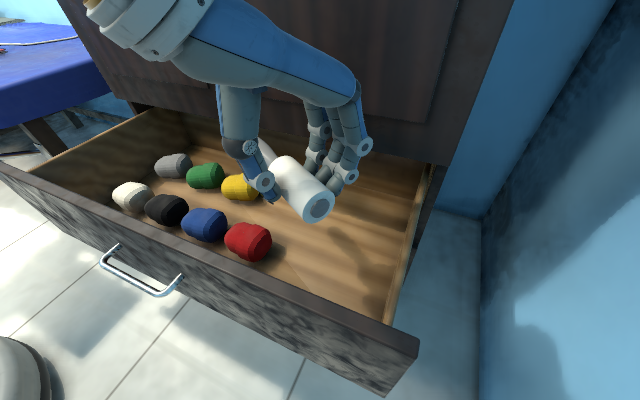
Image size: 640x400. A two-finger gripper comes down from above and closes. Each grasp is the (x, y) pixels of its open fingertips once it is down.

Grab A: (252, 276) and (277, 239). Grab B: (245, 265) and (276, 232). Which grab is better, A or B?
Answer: B

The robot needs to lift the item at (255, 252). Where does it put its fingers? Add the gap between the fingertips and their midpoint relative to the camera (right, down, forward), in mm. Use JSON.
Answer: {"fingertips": [[244, 264], [274, 231]], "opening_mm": 88, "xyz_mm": [-117, 93, 499]}

